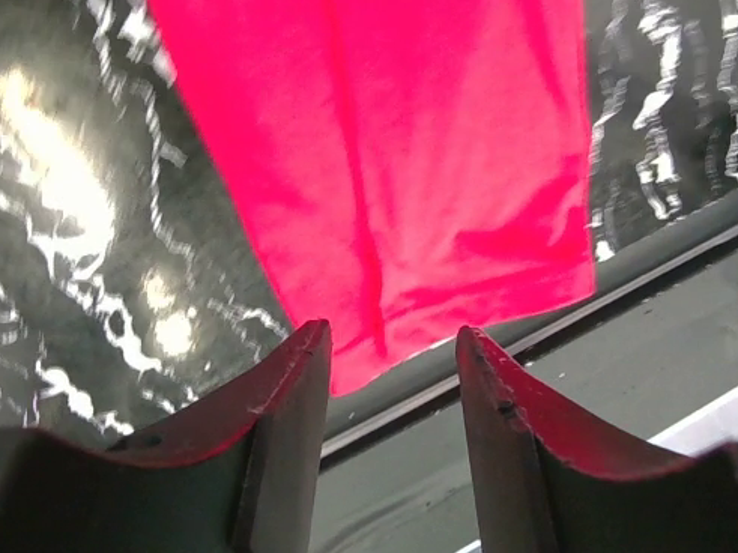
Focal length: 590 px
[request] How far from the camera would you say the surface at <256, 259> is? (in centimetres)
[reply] ~26.8 centimeters
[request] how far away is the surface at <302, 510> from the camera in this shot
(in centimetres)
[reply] ~10.8 centimeters
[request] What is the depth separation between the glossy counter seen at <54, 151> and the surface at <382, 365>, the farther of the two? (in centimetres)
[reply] ~6.5 centimeters
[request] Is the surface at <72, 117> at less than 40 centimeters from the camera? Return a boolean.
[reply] true
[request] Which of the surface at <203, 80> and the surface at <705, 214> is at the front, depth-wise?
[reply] the surface at <203, 80>
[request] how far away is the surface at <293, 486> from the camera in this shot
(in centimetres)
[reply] ~9.8 centimeters
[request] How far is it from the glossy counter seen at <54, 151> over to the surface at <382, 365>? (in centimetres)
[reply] ~16.8 centimeters
